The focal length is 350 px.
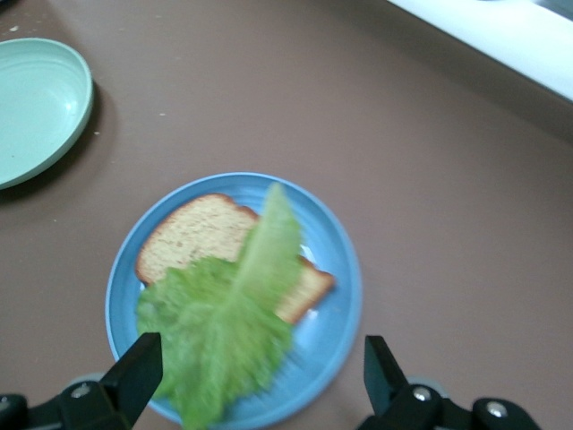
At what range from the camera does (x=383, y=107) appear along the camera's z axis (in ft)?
1.190

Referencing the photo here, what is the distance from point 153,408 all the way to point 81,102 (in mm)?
322

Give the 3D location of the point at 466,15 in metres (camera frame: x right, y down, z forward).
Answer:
(0.214, -0.242, 0.413)

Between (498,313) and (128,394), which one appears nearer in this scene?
(128,394)

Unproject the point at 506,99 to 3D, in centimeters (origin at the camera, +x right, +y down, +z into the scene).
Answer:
(22.7, -12.2, 35.8)

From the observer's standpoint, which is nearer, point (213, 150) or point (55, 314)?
point (55, 314)

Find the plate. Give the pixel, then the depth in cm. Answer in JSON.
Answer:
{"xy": [345, 269], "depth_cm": 27.3}

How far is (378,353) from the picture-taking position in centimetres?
12.8

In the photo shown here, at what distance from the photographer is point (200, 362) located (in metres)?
0.233

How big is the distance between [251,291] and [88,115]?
0.896 ft

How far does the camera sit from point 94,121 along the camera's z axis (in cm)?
37.9

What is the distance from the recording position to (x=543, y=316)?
0.887 feet

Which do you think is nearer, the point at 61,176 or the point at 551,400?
the point at 551,400

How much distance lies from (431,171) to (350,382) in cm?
20.2

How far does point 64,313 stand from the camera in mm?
295

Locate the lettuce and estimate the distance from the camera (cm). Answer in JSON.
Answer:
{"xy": [224, 322], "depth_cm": 23.7}

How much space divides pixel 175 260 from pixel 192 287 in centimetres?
3.4

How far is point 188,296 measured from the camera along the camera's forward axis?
0.813 feet

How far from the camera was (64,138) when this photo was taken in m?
0.363
